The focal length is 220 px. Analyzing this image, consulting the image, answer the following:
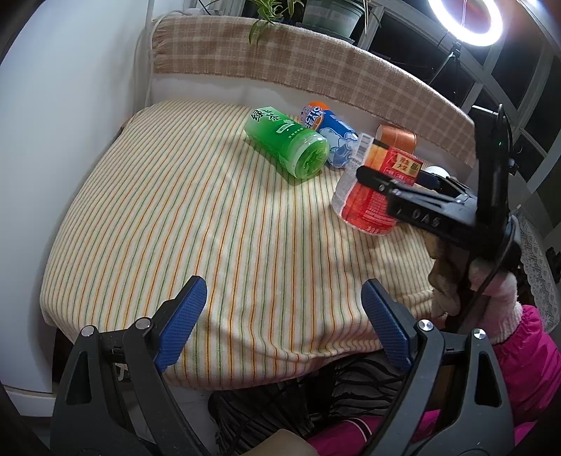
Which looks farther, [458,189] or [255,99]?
[255,99]

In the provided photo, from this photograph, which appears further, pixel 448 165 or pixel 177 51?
pixel 448 165

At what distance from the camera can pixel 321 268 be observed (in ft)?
0.685

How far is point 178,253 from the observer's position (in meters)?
0.180

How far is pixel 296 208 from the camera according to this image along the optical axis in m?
0.251

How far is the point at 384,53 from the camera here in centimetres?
82.1

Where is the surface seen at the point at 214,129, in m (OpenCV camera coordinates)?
(-0.110, -0.151, 0.317)

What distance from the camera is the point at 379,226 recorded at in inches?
8.01

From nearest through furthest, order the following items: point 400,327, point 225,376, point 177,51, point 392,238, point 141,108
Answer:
point 400,327
point 225,376
point 392,238
point 177,51
point 141,108

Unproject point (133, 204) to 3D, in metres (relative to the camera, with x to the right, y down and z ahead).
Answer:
(-0.163, -0.020, 0.196)

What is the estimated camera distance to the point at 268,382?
0.144 m

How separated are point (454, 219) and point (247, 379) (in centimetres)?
19.4

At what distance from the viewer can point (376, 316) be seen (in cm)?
8.7

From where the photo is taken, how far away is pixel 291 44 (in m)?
0.307

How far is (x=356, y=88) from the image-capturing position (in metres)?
0.374

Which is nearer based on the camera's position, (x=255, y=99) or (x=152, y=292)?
(x=152, y=292)

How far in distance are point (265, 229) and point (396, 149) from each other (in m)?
0.151

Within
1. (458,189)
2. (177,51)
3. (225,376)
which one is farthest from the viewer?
(177,51)

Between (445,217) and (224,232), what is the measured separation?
0.192 meters

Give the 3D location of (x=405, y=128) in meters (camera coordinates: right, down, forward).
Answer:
(0.306, -0.232, 0.433)

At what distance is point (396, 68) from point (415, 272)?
1.350 ft

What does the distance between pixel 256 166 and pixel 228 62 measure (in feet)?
0.844

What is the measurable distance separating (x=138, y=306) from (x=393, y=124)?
571 millimetres
